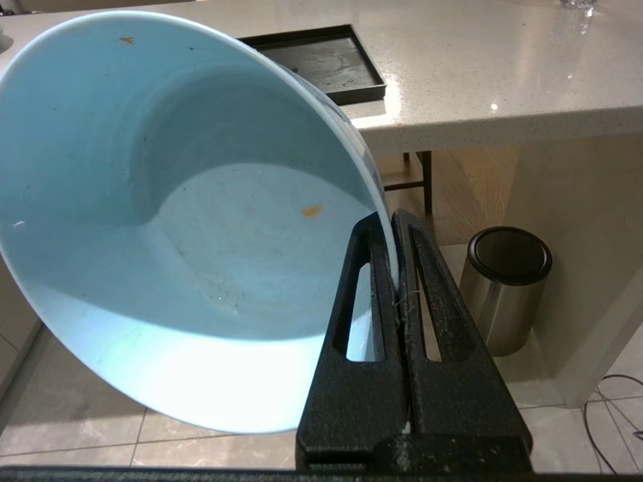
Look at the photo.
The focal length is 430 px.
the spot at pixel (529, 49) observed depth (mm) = 634
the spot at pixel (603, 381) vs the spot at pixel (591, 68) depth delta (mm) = 520
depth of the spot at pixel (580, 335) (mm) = 968
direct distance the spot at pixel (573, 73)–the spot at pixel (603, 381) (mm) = 910
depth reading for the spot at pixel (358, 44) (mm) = 669
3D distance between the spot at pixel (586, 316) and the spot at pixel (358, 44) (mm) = 775
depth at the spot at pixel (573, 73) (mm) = 572
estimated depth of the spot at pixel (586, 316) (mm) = 934
